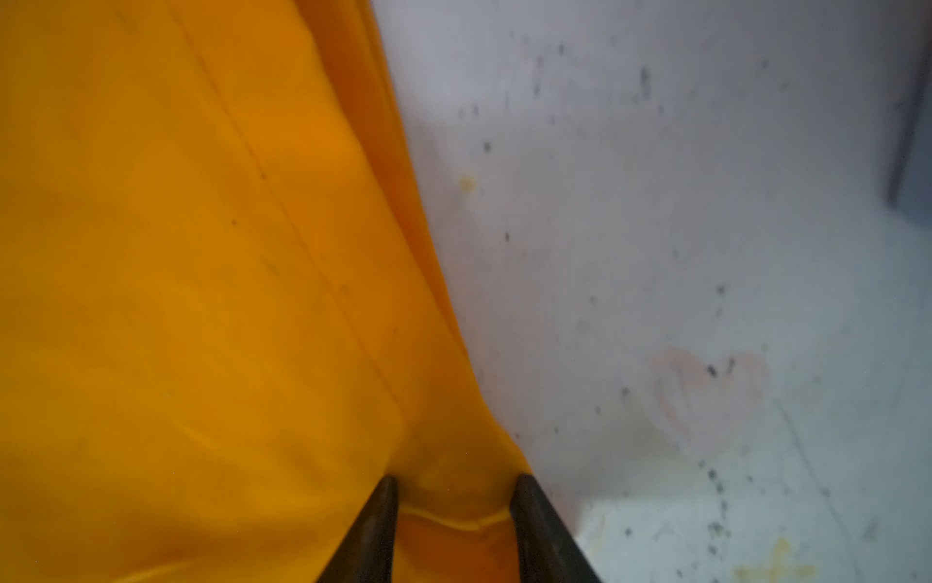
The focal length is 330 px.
Please state the horizontal and vertical adjustment that aligns the gripper's axis with the cloth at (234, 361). [metres]

left by 0.056, then up by 0.038

Compute the distance along the gripper's forward axis from the finger tips to the cloth. [metres]

0.009

